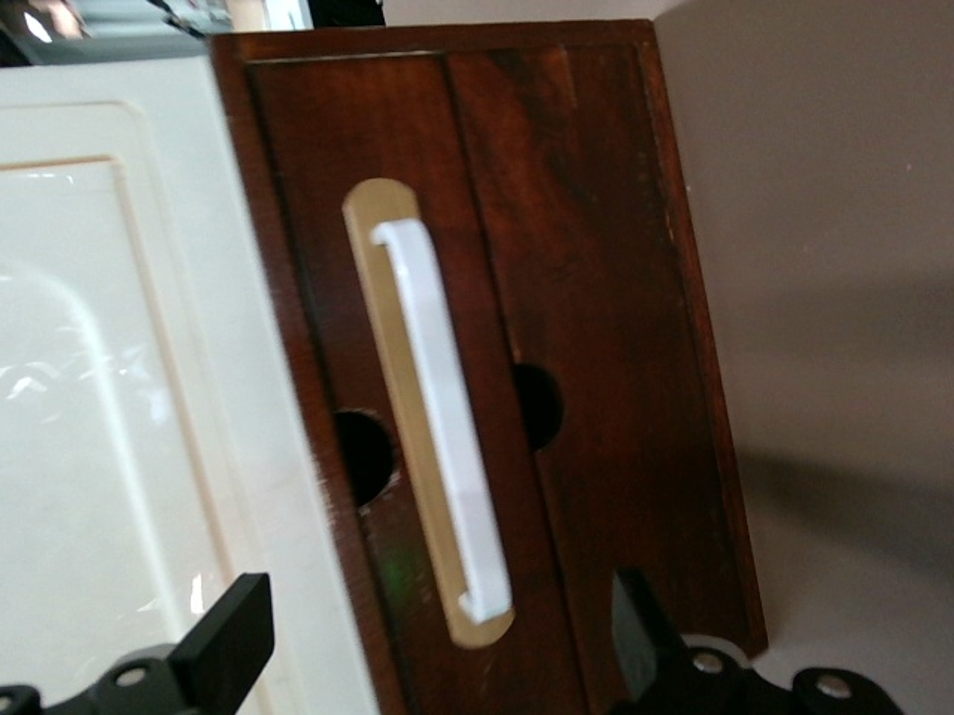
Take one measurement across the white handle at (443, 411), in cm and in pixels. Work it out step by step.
Actual span ≈ 15.9 cm
Edge pixels: (397, 220), (494, 617)
Span in pixels = √((494 - 397)² + (617 - 220)²) = 409 px
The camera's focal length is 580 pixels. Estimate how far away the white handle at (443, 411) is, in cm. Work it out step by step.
Distance = focal length · actual span / span in pixels = 580 · 15.9 / 409 = 22.5 cm
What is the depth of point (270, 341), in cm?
22.7
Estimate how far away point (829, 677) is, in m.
0.096
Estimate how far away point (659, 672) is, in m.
0.105
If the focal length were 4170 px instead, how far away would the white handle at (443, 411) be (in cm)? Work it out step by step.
Distance = focal length · actual span / span in pixels = 4170 · 15.9 / 409 = 162.1 cm
